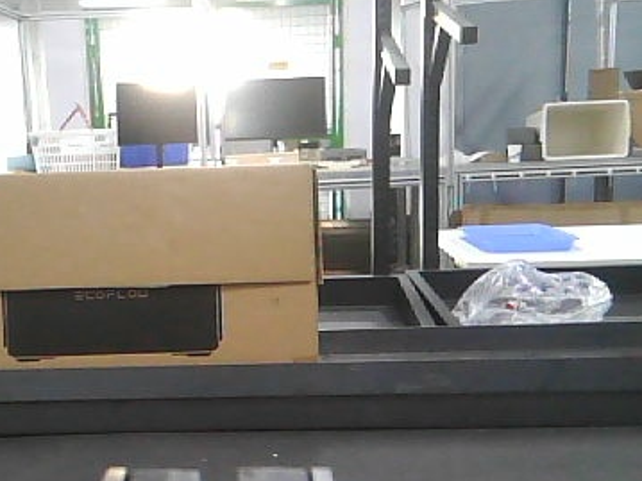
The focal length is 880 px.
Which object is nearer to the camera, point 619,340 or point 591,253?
point 619,340

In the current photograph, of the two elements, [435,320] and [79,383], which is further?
[435,320]

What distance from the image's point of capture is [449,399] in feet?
3.23

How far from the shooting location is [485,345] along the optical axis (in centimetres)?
123.7

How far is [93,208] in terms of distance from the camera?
95.9 cm

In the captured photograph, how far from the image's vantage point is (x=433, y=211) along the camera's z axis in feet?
6.82

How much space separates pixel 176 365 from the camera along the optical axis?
3.122ft

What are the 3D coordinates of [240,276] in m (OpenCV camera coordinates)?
(-0.088, 0.040, 0.975)

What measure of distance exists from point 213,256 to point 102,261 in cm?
12.4

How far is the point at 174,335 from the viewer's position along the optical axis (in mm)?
977

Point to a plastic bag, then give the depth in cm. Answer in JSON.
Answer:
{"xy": [530, 294], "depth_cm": 175.6}

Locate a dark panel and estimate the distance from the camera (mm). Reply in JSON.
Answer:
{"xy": [113, 324], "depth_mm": 971}

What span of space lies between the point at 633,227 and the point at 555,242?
46.6 centimetres

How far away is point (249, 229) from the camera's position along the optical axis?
0.97 meters

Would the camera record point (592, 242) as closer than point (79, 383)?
No

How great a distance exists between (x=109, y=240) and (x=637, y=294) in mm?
1465

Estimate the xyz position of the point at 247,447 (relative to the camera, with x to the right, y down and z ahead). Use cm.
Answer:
(-7.6, 22.1, 92.8)

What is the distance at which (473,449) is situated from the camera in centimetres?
93.2

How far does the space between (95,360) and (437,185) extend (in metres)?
1.25
